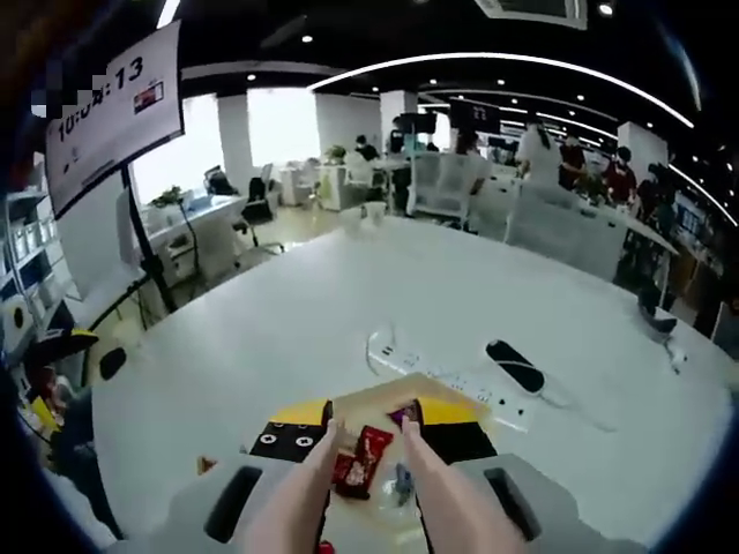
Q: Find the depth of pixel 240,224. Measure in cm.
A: Roughly 199 cm.
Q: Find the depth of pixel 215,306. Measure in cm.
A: Roughly 50 cm.
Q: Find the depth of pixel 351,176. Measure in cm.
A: Roughly 325 cm.
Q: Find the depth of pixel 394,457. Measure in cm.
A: Roughly 23 cm.
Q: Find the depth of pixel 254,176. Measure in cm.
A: Roughly 412 cm.
